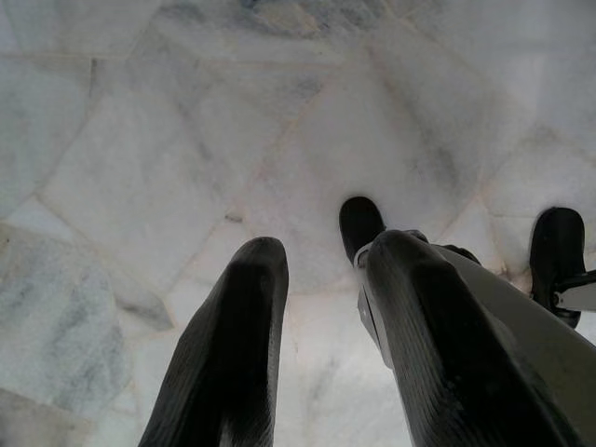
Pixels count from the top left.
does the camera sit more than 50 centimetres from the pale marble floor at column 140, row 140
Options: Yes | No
Yes
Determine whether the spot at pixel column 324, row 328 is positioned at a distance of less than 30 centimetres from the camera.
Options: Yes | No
No
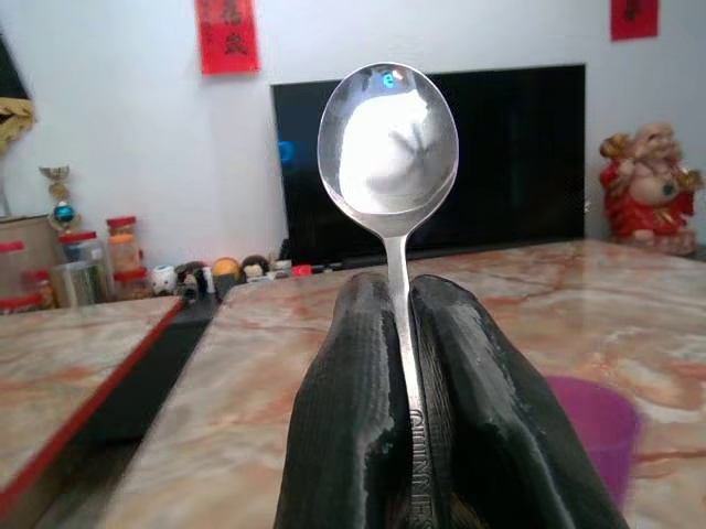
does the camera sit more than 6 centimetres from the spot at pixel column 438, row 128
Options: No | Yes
Yes
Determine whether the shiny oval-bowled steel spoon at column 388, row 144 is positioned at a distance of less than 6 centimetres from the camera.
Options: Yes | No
No
